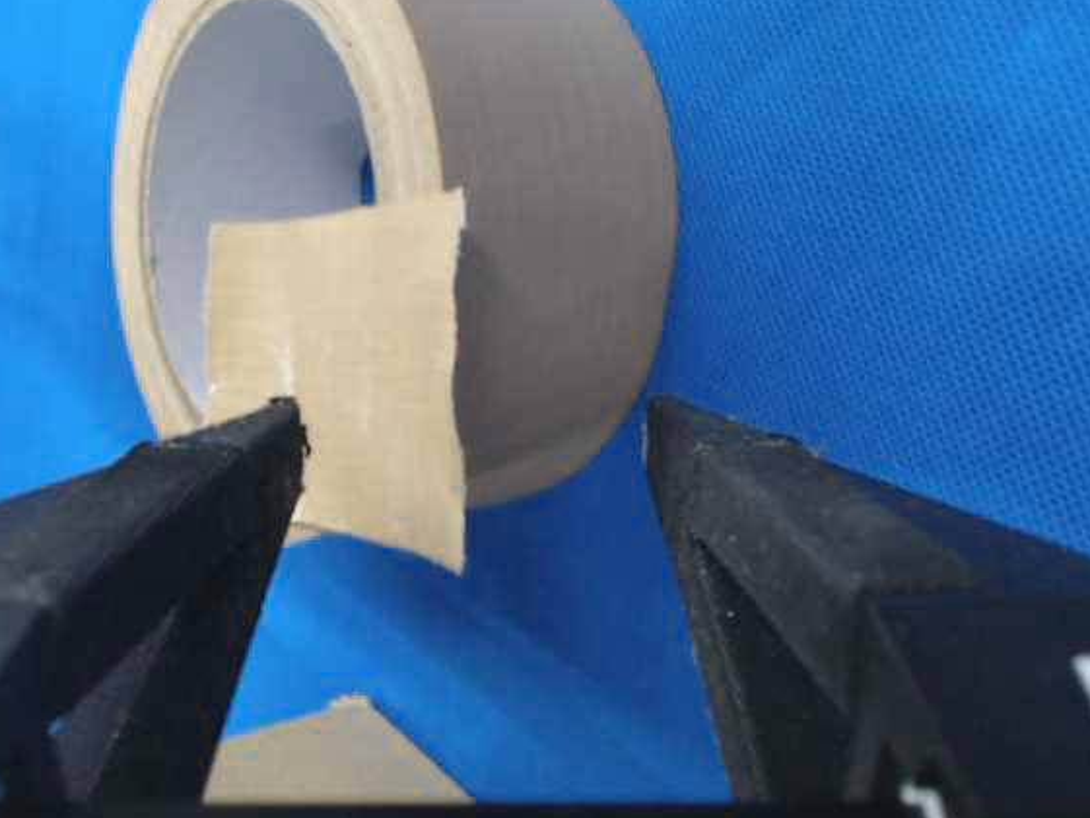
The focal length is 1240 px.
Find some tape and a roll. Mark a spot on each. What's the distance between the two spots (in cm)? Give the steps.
Tape: pixel (350, 379), depth ~ 17.7 cm
Roll: pixel (515, 181), depth ~ 16.9 cm
Difference in the image plane ~ 3.6 cm
Depth difference = 17.7 - 16.9 = 0.8 cm
Distance = sqrt(difference in the image plane**2 + depth difference**2) = sqrt(3.6**2 + 0.8**2) = 3.7 cm
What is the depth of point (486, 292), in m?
0.167
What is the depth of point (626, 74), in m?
0.190
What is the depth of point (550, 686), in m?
0.217
